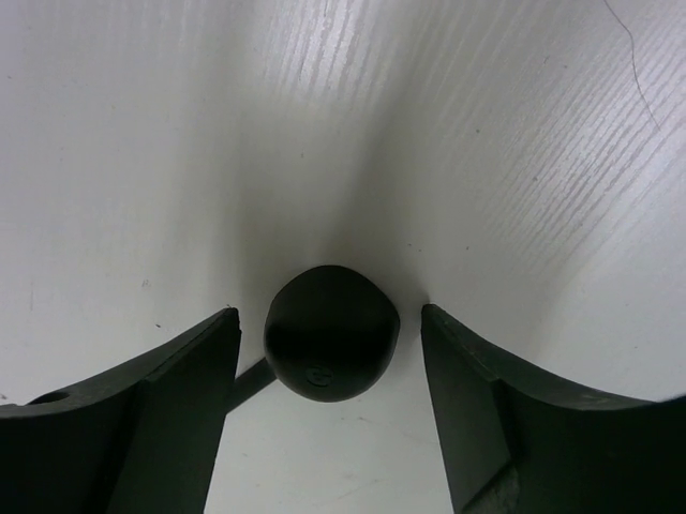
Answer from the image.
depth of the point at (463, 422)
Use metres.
about 0.096 m

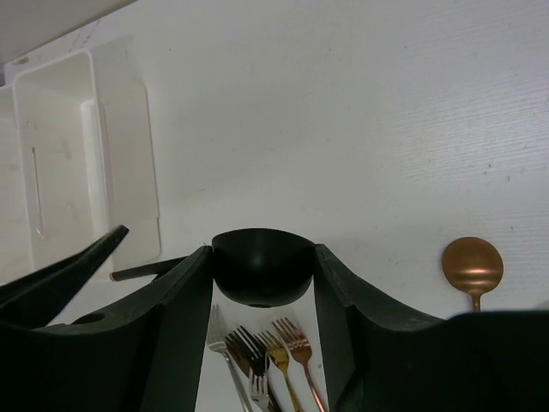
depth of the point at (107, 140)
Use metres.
about 0.385 m

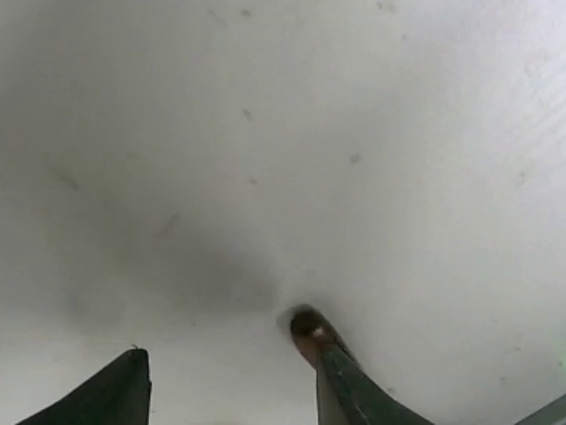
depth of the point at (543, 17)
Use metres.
about 0.119 m

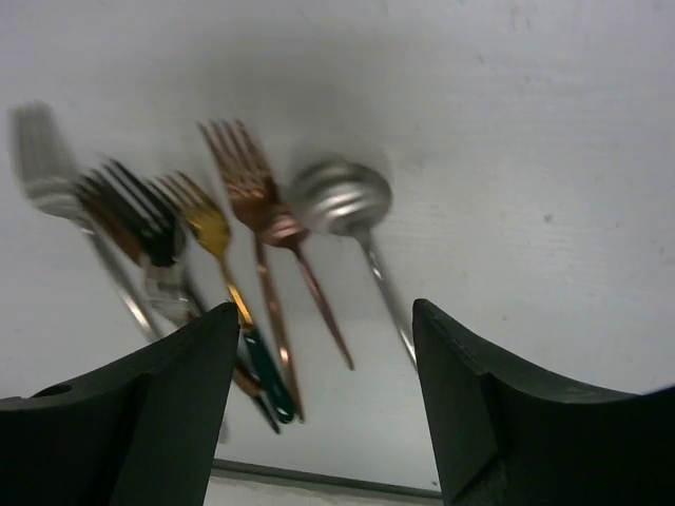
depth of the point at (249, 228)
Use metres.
about 0.226 m

